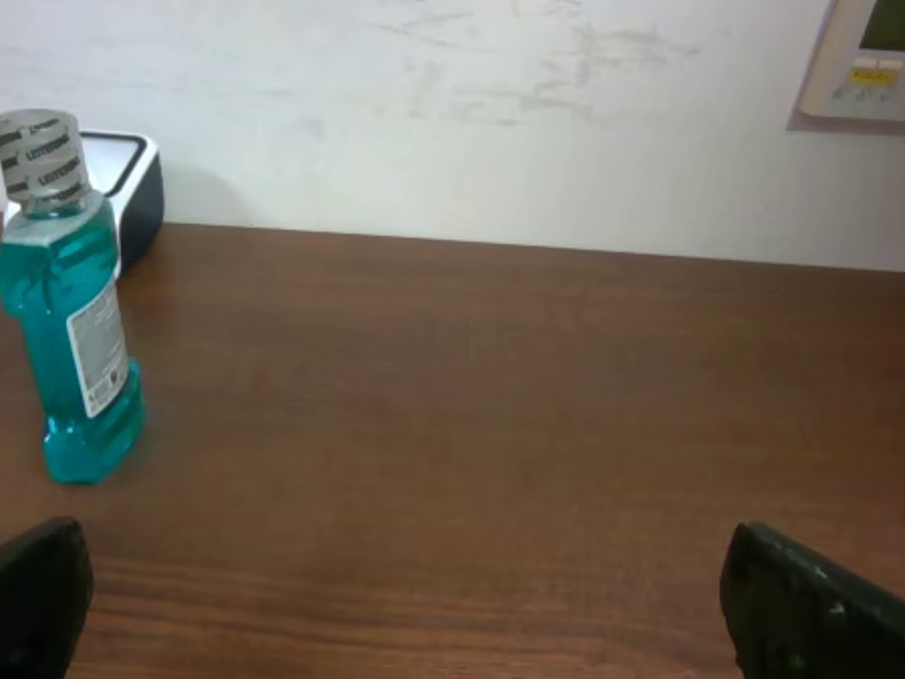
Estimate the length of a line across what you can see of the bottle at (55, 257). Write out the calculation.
Actual size ~ 17.8 cm
Edges: (31, 111), (92, 482)
Apparent size = sqrt((92 - 31)**2 + (482 - 111)**2) = 376 px
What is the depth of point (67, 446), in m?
0.315
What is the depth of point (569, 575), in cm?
29.9
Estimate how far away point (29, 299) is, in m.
0.277
